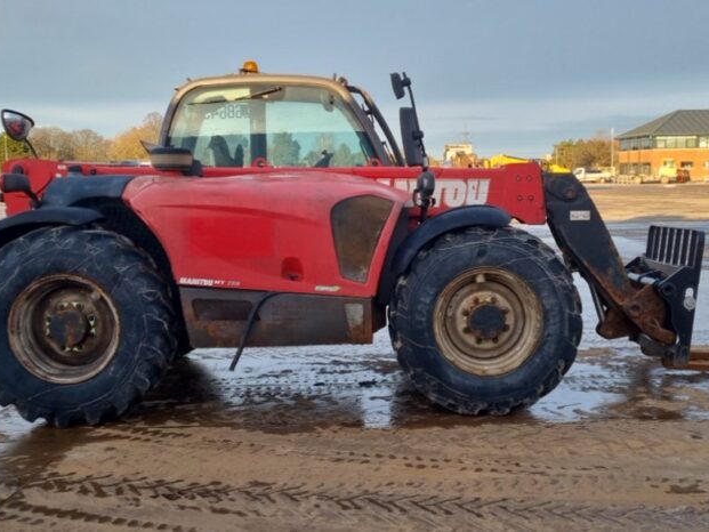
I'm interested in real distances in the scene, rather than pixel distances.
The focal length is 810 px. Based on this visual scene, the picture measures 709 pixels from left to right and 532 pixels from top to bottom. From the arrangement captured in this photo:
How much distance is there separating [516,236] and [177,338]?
200cm

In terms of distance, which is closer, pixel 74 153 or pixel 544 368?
pixel 544 368

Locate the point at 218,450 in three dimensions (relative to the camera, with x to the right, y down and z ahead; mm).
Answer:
(-678, 922, 4067)

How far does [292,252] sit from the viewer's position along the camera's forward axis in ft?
14.2

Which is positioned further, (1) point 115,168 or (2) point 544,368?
(1) point 115,168

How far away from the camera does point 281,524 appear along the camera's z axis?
10.6ft

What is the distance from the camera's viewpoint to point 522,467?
3740 mm

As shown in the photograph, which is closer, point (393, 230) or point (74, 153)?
point (393, 230)

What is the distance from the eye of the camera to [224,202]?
4314 millimetres

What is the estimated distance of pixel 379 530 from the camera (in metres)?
3.16

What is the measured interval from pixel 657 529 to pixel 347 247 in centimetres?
208

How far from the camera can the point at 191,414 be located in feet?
15.4

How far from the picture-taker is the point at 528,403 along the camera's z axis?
441 cm

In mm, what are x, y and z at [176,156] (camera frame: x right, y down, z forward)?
(-990, -607, 4538)

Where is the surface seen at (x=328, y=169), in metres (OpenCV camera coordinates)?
(-0.16, -0.60, 5.03)

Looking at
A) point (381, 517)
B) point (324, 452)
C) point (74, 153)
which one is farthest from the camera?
point (74, 153)

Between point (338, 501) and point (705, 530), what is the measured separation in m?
1.47

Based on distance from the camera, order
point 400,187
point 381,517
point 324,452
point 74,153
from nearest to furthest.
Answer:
point 381,517 < point 324,452 < point 400,187 < point 74,153

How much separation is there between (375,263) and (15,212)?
2.35 meters

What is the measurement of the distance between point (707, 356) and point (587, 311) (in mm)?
2593

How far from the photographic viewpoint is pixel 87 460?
13.0ft

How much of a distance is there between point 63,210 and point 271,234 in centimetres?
117

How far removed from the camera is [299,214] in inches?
169
